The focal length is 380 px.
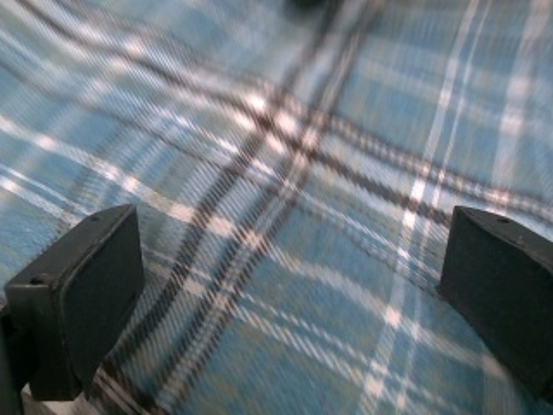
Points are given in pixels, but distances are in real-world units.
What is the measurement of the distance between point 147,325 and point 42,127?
0.086m

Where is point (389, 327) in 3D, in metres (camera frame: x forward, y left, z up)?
(0.108, -0.032, -0.034)

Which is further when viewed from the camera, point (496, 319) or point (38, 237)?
point (38, 237)

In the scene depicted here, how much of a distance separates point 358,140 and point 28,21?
14.8 cm

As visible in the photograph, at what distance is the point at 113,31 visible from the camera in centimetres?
15.4

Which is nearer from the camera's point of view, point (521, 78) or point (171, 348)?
point (171, 348)

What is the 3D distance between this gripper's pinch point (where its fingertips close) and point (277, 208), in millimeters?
12

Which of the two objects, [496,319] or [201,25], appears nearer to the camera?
[496,319]

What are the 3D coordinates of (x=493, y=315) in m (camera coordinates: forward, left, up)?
(0.077, -0.044, -0.022)

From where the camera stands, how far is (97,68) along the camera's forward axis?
5.71 inches

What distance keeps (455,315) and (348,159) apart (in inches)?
2.33

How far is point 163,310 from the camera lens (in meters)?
0.101

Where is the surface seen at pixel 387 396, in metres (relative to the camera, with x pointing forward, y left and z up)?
(0.101, -0.030, -0.051)

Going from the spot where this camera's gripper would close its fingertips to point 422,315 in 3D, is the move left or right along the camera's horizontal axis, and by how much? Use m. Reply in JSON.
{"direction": "right", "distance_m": 0.035}

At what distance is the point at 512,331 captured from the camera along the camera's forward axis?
73mm

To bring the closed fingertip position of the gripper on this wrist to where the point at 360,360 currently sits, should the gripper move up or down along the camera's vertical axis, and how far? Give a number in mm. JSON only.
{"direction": "down", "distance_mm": 35}

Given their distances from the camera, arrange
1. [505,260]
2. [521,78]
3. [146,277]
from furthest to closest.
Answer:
[521,78] → [146,277] → [505,260]

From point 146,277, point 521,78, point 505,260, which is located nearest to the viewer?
point 505,260

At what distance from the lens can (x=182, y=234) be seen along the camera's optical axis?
11.7cm

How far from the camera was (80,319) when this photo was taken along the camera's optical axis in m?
0.065

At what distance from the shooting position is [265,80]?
0.476ft

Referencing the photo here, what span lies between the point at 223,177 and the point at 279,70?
0.171 feet

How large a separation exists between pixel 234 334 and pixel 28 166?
0.091m

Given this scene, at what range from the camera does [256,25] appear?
0.159 meters

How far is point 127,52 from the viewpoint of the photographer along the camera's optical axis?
149mm

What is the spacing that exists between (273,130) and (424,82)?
0.207ft

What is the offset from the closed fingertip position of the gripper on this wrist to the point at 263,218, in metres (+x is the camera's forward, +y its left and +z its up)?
(0.007, 0.009, 0.004)
